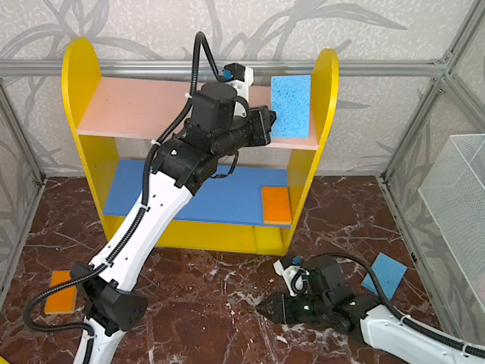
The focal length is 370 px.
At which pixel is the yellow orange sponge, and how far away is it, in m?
(275, 200), 0.959 m
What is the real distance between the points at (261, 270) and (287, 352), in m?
0.226
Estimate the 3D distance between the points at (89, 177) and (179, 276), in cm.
35.6
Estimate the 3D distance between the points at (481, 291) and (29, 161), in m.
1.244
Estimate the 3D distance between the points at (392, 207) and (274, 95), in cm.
69.5
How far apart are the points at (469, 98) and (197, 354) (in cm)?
90.4
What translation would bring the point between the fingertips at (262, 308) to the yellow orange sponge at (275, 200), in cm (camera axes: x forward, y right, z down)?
9.7, 5.1, -25.5
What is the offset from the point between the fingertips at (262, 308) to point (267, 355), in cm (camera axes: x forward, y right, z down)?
0.1, 1.1, 11.1
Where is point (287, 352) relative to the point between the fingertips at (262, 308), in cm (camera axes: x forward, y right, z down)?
0.6, 5.9, 10.6
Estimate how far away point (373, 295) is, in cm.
65.0
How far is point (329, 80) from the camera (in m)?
0.669
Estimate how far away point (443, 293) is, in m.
1.013
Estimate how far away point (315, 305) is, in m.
0.728
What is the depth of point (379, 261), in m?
1.019
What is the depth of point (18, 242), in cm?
112.5
